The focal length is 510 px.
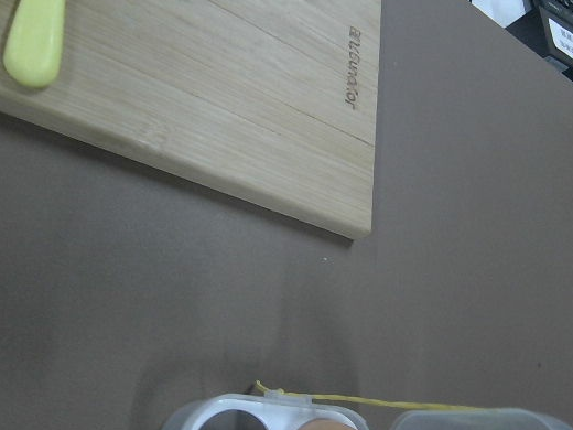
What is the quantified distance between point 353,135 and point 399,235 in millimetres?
79

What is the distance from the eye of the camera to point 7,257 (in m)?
0.226

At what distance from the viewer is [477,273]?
0.394 metres

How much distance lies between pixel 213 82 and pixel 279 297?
12.8 centimetres

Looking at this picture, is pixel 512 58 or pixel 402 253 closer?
pixel 402 253

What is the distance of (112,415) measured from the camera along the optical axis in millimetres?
229

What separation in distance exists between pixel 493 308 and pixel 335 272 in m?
0.151

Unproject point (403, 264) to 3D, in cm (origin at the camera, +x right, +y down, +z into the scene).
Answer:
(8.1, 3.4, 35.4)

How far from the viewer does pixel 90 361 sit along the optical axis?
9.11 inches

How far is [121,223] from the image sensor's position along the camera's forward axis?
0.844 feet

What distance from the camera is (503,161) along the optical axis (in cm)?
46.0

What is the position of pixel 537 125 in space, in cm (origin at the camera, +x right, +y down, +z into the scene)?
(25.4, -9.1, 51.3)

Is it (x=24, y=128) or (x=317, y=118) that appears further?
(x=317, y=118)

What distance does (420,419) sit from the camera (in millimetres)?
247

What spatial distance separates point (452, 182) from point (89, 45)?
0.284m

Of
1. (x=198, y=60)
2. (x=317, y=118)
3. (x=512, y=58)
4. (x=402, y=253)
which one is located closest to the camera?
(x=198, y=60)

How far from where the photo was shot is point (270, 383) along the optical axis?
10.76 inches

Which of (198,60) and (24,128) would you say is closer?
(24,128)

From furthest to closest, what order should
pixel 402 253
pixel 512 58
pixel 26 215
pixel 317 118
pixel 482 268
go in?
pixel 512 58
pixel 482 268
pixel 402 253
pixel 317 118
pixel 26 215

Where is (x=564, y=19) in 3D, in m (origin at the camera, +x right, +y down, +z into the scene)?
(0.415, -0.292, 0.752)

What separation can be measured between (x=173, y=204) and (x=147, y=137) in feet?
0.125

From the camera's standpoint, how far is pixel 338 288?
317mm

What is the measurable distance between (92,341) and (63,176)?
79mm
